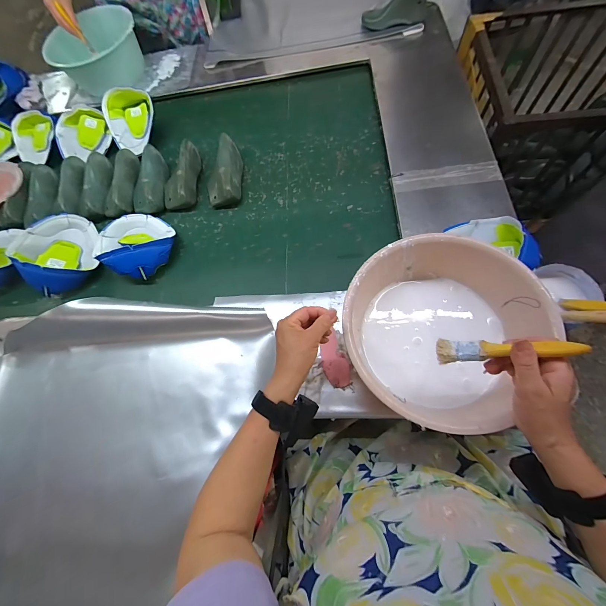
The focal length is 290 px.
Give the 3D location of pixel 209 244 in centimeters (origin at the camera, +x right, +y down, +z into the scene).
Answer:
(-24.4, -15.3, 75.6)

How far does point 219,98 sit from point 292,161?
413mm

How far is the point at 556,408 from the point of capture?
32.2cm

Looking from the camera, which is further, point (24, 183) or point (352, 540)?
point (24, 183)

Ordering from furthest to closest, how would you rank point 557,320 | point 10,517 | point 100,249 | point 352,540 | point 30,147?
point 30,147
point 100,249
point 10,517
point 557,320
point 352,540

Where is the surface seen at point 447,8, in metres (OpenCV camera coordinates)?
(0.693, -1.419, 1.389)

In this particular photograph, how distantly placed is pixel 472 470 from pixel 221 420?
1.437 ft

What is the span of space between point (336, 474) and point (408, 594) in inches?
11.90

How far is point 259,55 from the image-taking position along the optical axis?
101.9 centimetres

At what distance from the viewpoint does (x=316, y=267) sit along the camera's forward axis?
0.68 m

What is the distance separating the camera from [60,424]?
58.8 centimetres

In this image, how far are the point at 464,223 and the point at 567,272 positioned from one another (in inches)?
7.93

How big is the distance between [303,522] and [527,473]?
1.069ft

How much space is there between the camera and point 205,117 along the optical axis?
967 mm

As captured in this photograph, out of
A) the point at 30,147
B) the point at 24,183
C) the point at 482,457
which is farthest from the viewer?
the point at 30,147

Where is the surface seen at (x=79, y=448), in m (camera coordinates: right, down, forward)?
(-0.440, 0.288, 0.569)

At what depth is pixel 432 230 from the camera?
2.161 feet

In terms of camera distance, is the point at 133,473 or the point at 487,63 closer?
the point at 133,473

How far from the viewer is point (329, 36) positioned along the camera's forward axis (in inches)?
39.29

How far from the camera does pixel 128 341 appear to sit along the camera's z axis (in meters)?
0.65

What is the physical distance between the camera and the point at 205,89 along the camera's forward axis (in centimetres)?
100.6

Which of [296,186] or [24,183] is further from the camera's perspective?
[24,183]

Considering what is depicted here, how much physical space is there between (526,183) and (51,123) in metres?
1.62
